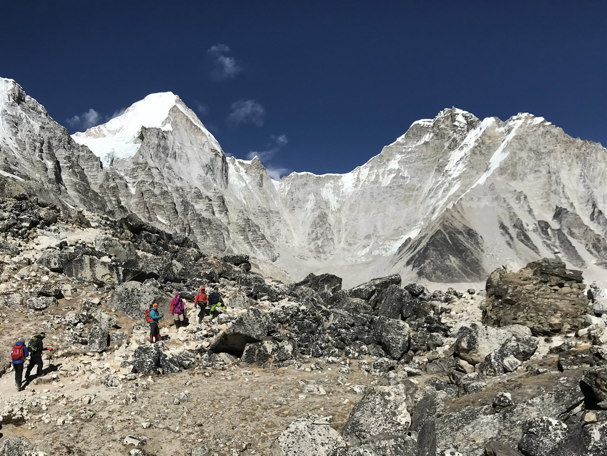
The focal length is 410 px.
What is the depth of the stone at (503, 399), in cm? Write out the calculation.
Endpoints: (492, 402), (512, 402)
True span ≈ 34.7 cm
Span in pixels = 512 - 492 = 20 px
Distance = focal length * true span / span in pixels = 410 * 34.7 / 20 = 711.4 cm
